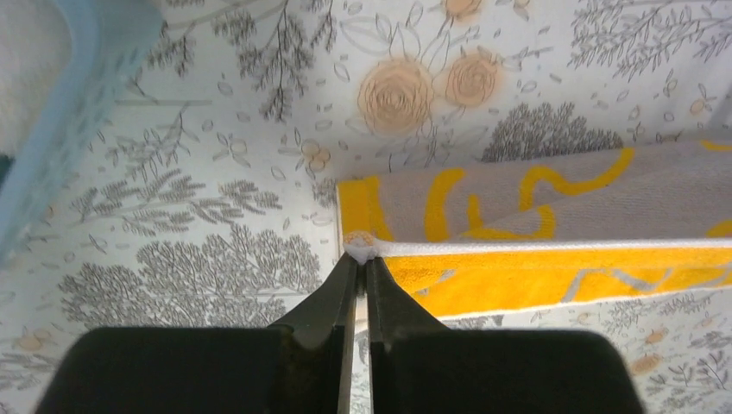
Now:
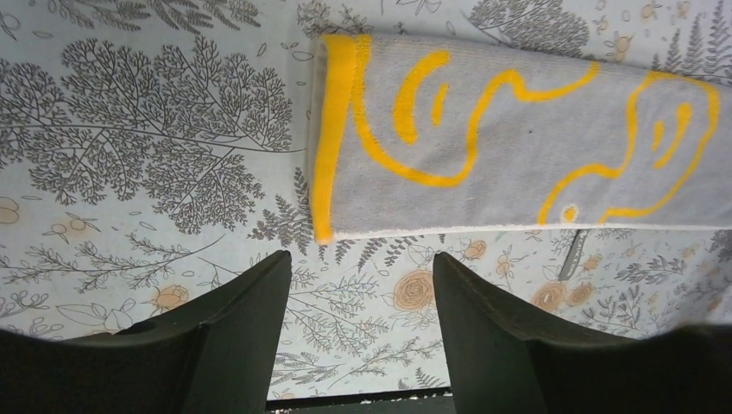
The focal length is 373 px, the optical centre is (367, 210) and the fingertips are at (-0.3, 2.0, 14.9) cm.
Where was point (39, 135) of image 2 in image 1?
[130, 308]
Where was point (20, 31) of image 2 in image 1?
[107, 247]
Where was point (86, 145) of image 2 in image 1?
[162, 309]
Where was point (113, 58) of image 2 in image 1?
[172, 251]
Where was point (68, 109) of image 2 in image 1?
[146, 289]
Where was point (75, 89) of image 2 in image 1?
[149, 275]
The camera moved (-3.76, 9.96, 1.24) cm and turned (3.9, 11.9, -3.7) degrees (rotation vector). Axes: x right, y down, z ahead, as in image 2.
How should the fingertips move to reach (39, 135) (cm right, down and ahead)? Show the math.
Match in image 1: (130, 308)
Lens distortion: small
Corrected for the turn = (130, 308) rotated by (-3.9, -11.9, 3.7) degrees = (-13, 335)
Disparity in y = 335 - 135 = 200 px
Pixels from centre = 335 - 210 = 125 px
Depth = (focal length × move down - pixels from centre × move ahead) / disparity = (373 × 9.96 - 125 × 1.24) / 200 = (3715.08 - 155) / 200 = 3560.08 / 200 = 17.8 cm
Right of the camera ≈ -15.9 cm
Down from the camera ≈ -3.6 cm
From the fingertips = (right, down, depth) - fingertips = (-15.9, -3.6, 17.8) - (-0.3, 2.0, 14.9) = (-15.6, -5.6, 2.9) cm
Between the fingers? no
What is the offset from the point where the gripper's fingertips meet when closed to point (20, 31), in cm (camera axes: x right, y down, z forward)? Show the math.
Match in image 1: (107, 247)
Lens distortion: small
Corrected for the turn = (107, 247) rotated by (-3.9, -11.9, 3.7) degrees = (-36, 260)
Disparity in y = 260 - 31 = 229 px
Pixels from centre = 260 - 210 = 50 px
Depth = (focal length × move down - pixels from centre × move ahead) / disparity = (373 × 9.96 - 50 × 1.24) / 229 = (3715.08 - 62) / 229 = 3653.08 / 229 = 16.0 cm
Right of the camera ≈ -15.1 cm
Down from the camera ≈ -7.8 cm
From the fingertips = (right, down, depth) - fingertips = (-15.1, -7.8, 16.0) - (-0.3, 2.0, 14.9) = (-14.8, -9.8, 1.1) cm
Between the fingers? no
